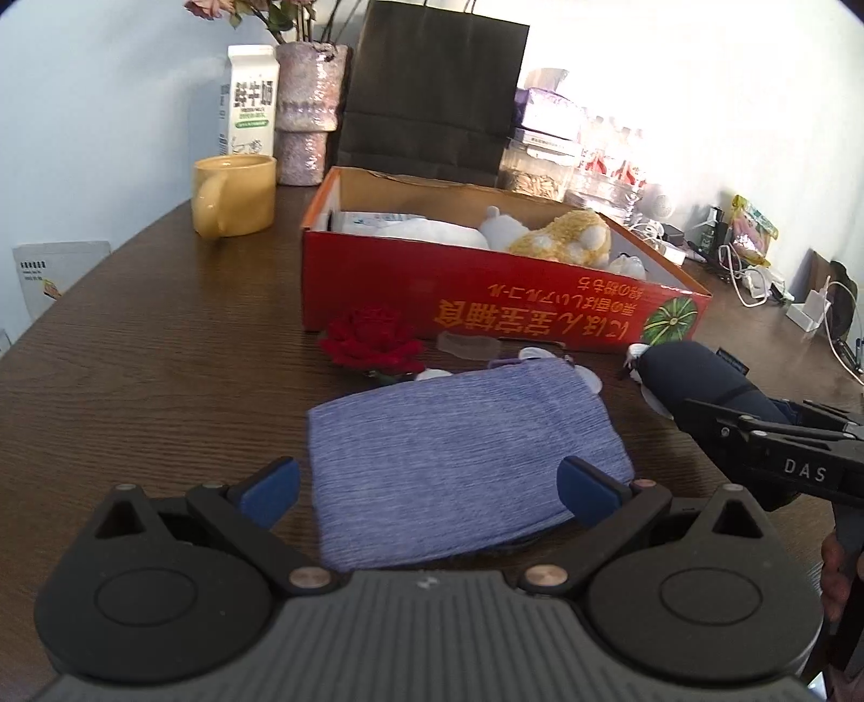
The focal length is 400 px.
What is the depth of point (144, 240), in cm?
34.7
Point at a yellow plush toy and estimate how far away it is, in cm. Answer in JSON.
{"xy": [566, 238], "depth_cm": 30.9}
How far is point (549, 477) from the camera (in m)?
0.167
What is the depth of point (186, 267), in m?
0.310
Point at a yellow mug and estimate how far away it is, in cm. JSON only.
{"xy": [234, 195], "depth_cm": 34.7}
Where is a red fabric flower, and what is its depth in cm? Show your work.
Pixel: (373, 339)
Opposite edges: (318, 342), (417, 338)
Apparent span = sqrt((417 - 318)^2 + (342 - 338)^2) = 99 px
Physical span ≈ 5.7 cm
Depth = focal length * physical span / apparent span = 400 * 5.7 / 99 = 23.0 cm
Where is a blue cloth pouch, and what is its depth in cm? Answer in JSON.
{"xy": [459, 449], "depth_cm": 17.3}
